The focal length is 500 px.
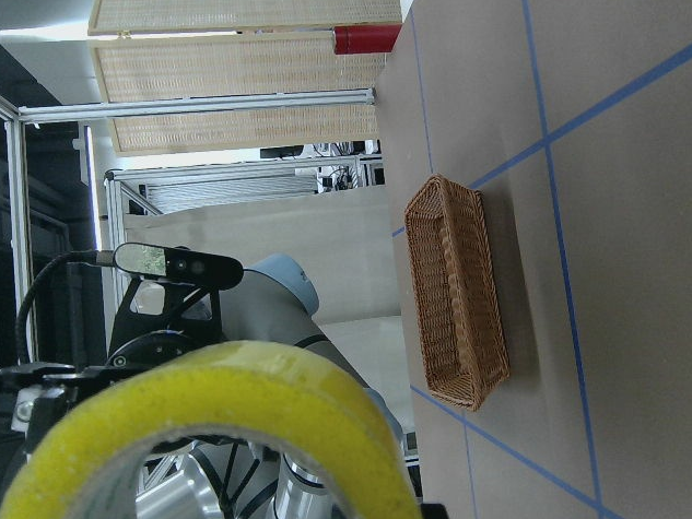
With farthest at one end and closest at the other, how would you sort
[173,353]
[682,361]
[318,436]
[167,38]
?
[167,38], [682,361], [173,353], [318,436]

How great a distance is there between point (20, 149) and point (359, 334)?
1142 millimetres

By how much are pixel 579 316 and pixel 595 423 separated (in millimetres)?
112

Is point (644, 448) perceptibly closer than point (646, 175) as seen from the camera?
No

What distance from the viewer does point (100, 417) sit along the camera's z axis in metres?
0.102

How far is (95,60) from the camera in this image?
1.649 m

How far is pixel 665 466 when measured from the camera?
430mm

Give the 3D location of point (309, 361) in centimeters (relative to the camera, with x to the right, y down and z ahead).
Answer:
(-0.8, 2.4, 11.7)

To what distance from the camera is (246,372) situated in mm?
102

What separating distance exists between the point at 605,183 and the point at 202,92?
1.551m

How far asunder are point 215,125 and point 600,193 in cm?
153.3

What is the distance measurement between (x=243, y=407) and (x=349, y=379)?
0.031 m

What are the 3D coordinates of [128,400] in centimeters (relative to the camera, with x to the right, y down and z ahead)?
(-4.4, 2.9, 10.2)

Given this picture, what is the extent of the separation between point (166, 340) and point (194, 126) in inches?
62.15

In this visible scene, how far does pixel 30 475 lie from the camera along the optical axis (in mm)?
101

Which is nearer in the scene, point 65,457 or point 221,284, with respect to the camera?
point 65,457

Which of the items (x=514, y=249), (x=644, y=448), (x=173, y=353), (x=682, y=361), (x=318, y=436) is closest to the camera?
(x=318, y=436)

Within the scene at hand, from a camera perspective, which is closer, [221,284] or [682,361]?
[221,284]

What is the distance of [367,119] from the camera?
5.999 ft

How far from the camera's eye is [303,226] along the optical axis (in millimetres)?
1872

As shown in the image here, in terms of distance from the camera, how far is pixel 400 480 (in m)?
0.104

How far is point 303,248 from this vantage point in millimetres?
1861

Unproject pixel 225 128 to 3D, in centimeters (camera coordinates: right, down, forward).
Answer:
(-42.7, -46.6, 178.9)
